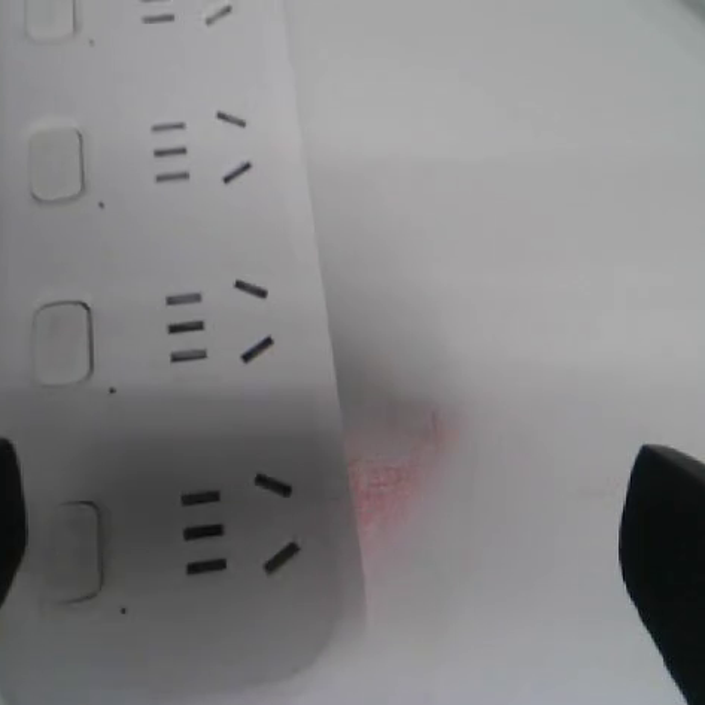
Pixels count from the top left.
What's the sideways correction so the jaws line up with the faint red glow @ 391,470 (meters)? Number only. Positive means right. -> 0.018
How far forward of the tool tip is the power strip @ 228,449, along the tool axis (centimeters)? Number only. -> 3.3
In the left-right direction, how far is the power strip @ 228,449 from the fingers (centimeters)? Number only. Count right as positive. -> -1.9
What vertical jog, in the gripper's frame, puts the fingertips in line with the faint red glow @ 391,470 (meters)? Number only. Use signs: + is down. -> 0.023
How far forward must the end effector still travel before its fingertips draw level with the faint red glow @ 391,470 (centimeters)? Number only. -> 5.8
